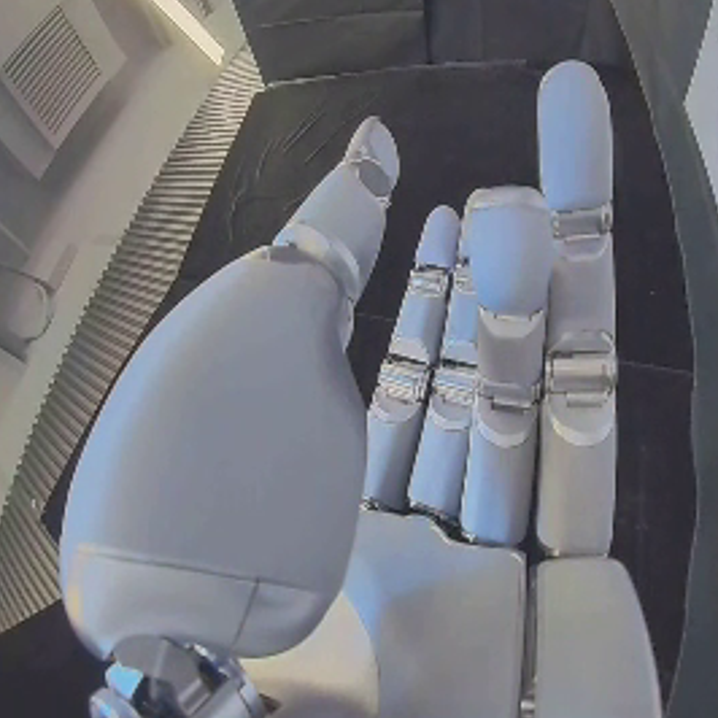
Prompt: If you measured from the camera, would the point at (287, 33) or the point at (12, 368) be closer?
Response: In the comparison between the point at (287, 33) and the point at (12, 368), the closer to the camera is the point at (287, 33).

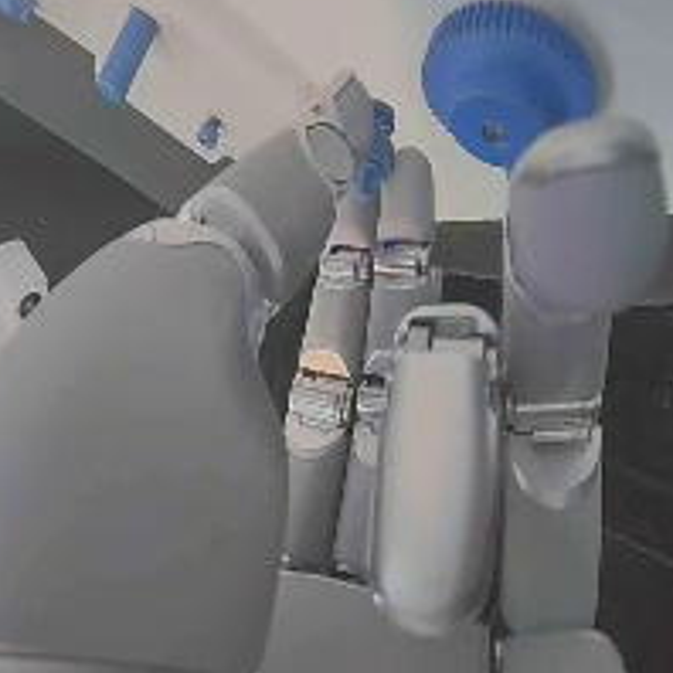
Prompt: If you measured from the camera, would the point at (62, 1) or the gear at (511, 79) be closer?
Response: In the comparison between the point at (62, 1) and the gear at (511, 79), the closer to the camera is the gear at (511, 79).

